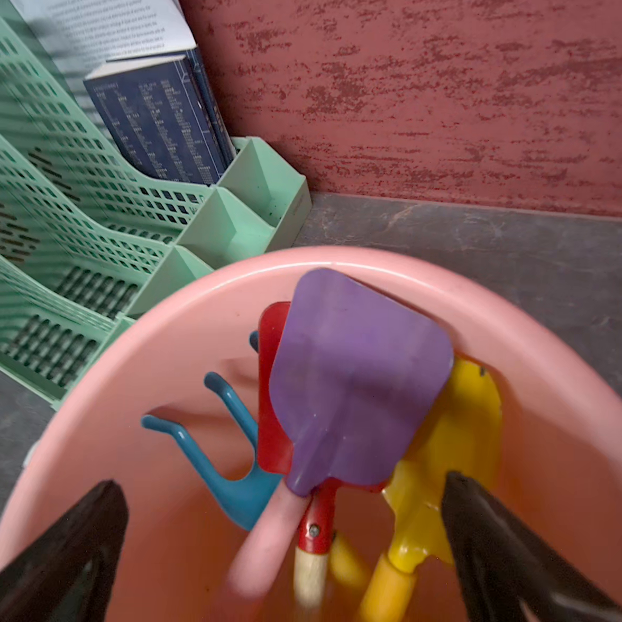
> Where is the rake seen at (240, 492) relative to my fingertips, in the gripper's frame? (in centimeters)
Move the gripper 2.2 centimeters left, 8.9 centimeters down and 6.8 centimeters forward.
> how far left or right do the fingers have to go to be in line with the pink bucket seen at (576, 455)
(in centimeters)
Should be 8.7 centimeters right.
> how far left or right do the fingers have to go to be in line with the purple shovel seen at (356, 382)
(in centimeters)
Should be 3.4 centimeters right.
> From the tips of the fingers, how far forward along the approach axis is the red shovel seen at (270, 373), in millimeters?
Approx. 85 millimeters.
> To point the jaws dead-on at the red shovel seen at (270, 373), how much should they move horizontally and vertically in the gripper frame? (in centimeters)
It's 0.6 centimeters left and 2.6 centimeters down.
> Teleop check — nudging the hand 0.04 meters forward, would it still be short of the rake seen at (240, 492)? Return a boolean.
True
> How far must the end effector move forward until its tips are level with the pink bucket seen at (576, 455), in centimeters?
Approx. 1.3 centimeters.
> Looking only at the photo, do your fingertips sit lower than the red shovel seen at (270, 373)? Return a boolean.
True.
